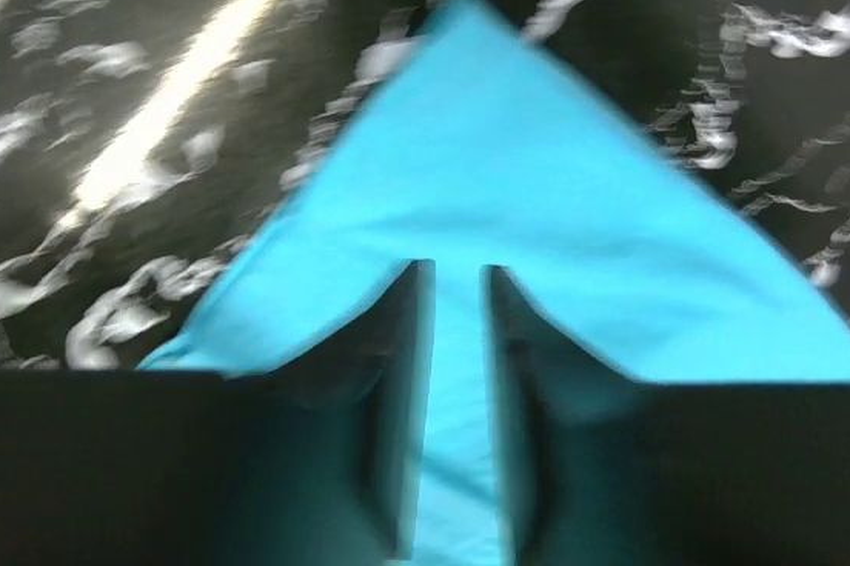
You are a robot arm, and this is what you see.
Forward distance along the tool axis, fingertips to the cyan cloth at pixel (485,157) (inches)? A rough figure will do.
The cyan cloth is 4 inches ahead.
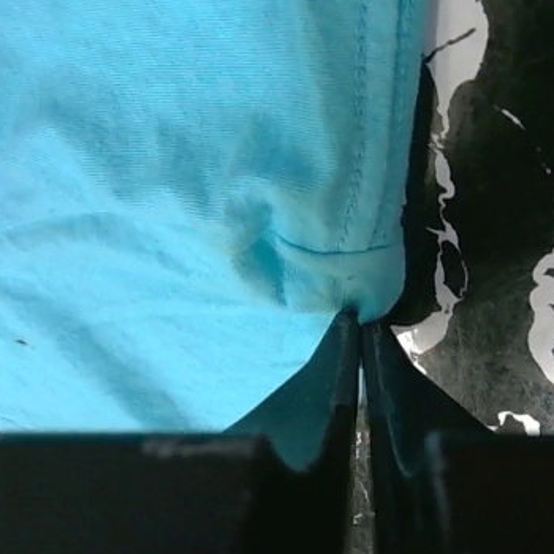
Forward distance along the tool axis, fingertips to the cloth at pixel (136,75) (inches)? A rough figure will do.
The cloth is 1 inch ahead.
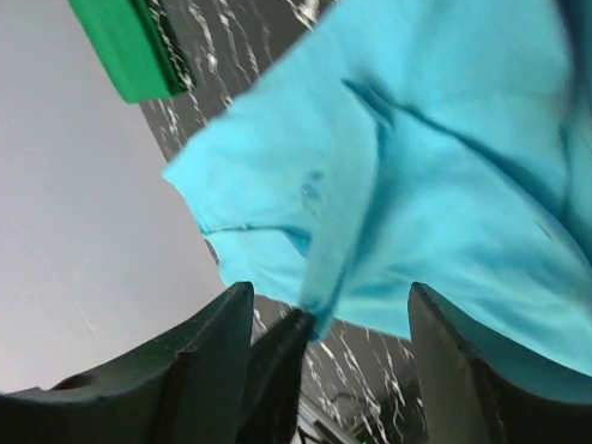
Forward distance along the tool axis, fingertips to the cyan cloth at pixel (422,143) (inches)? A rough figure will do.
The cyan cloth is 4 inches ahead.
